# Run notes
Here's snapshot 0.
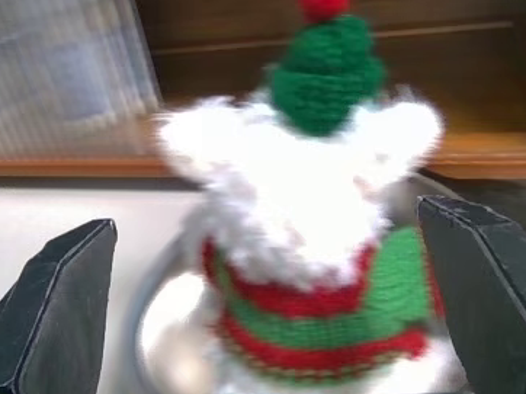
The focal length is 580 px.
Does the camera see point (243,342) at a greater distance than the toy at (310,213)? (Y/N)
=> Y
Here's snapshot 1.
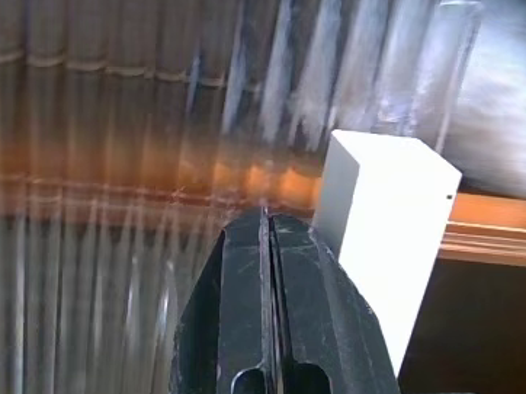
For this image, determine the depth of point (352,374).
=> 2.9 inches, roughly.
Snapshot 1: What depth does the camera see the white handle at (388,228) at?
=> I'd say 4.4 inches.
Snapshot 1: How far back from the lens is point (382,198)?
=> 4.4 inches.
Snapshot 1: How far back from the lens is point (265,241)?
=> Around 3.8 inches.
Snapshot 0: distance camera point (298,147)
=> Somewhere near 6.7 inches.
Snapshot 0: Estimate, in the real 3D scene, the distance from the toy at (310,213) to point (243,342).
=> That's roughly 2.2 inches.
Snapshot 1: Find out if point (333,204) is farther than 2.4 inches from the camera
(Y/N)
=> Y
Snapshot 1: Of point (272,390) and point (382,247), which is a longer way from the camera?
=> Point (382,247) lies farther out.
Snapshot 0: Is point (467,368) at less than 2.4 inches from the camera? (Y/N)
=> N
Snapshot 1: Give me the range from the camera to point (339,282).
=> Estimated at 3.5 inches.
